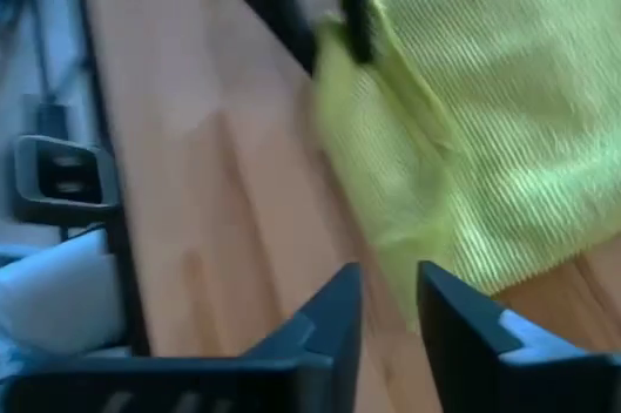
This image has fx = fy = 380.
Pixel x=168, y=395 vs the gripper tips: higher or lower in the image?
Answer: lower
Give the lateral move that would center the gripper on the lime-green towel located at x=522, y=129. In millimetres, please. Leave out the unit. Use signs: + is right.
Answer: 53
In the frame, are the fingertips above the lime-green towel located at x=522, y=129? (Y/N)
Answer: N
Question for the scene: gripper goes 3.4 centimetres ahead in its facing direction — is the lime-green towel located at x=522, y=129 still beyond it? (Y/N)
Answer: Y
